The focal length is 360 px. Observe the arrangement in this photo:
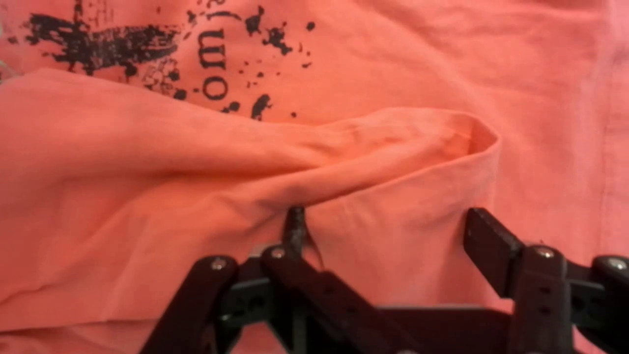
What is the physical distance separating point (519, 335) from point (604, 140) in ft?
0.456

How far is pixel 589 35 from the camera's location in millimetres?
159

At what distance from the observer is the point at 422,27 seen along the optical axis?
0.160m

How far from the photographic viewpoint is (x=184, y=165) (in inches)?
5.66

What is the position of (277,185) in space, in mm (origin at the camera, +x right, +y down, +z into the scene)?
(-16, 3, 147)

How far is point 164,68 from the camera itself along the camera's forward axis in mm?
151

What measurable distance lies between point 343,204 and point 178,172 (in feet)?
0.225

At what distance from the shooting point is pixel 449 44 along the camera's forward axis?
0.528ft

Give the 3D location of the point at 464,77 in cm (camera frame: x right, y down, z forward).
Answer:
(6.7, -4.5, 16.3)

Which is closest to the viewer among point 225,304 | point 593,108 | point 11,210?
point 225,304

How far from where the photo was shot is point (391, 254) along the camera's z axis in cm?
15.2

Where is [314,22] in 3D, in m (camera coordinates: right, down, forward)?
(-0.001, -0.067, 0.157)

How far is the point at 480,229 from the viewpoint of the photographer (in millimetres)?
150

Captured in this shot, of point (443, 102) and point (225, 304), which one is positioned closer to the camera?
point (225, 304)

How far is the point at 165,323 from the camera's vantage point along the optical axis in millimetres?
88

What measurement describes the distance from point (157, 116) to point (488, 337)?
5.21 inches

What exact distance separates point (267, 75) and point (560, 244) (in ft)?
0.518

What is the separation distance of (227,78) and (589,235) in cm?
18.3

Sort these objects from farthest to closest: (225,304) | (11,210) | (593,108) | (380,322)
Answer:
(593,108), (11,210), (225,304), (380,322)

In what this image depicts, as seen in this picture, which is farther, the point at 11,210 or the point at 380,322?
the point at 11,210

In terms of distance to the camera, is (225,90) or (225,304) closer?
(225,304)

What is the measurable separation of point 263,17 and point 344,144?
6.4 centimetres

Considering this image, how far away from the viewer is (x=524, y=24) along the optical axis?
0.160m
